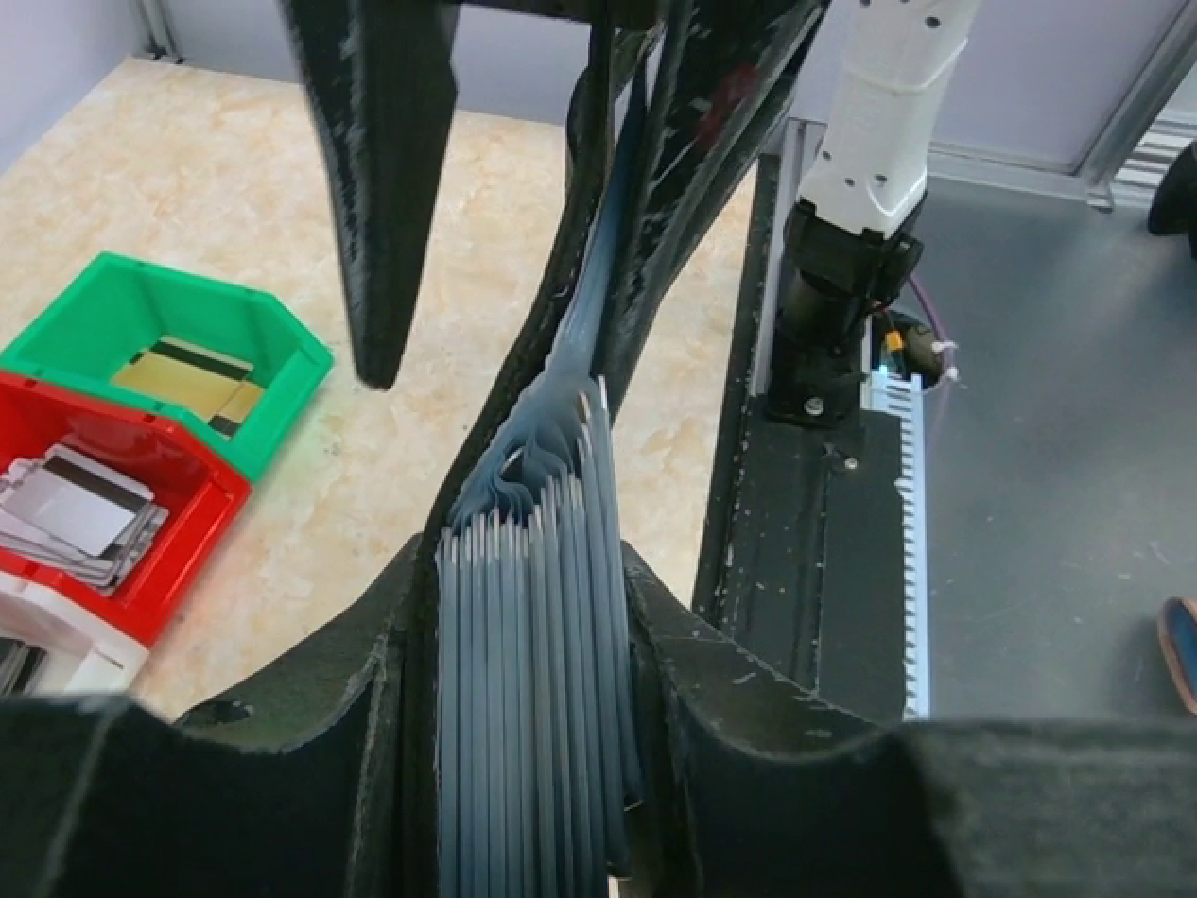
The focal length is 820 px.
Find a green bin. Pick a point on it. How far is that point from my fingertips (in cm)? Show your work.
Where the fingertips would meet: pixel (524, 560), depth ~ 14.9 cm
Green bin: pixel (129, 303), depth ~ 60.5 cm
Forward = object depth - fingertip depth = 60.5 - 14.9 = 45.6 cm
Right of the fingertips ~ -29.4 cm
Down from the fingertips ~ -13.1 cm
Straight-line distance = sqrt(forward**2 + right**2 + down**2) = sqrt(45.6**2 + (-29.4)**2 + (-13.1)**2) = 55.8 cm
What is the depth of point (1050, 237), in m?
0.742
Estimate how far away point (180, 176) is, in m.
0.779
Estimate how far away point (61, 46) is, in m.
0.829
